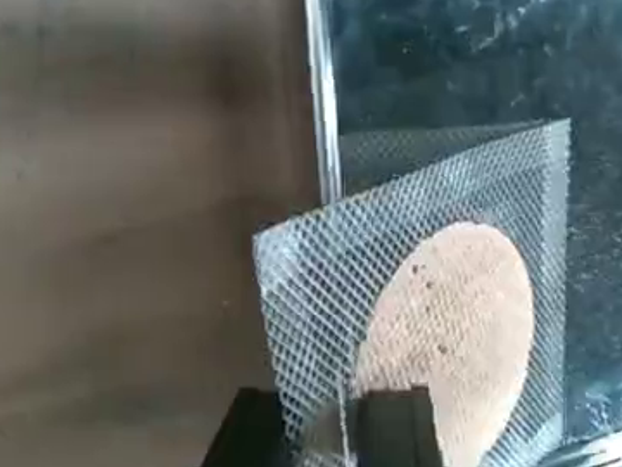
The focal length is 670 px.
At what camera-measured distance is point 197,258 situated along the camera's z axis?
0.19 metres

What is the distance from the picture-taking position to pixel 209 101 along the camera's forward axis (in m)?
0.17

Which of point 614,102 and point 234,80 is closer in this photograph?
point 234,80

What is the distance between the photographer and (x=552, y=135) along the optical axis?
203 mm

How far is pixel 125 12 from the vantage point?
16.2 cm

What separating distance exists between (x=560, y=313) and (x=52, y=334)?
161mm

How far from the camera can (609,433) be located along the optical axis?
10.07 inches

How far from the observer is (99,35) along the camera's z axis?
16.2cm

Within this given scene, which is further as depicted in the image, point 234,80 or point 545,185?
point 545,185

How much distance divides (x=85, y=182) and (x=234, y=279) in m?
0.05

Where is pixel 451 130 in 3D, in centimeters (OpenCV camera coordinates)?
(4.2, -3.0, 19.4)

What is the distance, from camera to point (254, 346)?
0.656 ft

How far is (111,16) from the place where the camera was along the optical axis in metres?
0.16

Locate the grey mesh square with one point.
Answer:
(337, 265)

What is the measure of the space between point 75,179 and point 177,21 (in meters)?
0.05

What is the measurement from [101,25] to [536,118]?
0.414ft

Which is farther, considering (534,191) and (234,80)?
(534,191)

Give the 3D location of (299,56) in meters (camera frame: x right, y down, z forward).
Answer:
(-0.003, -0.047, 0.176)
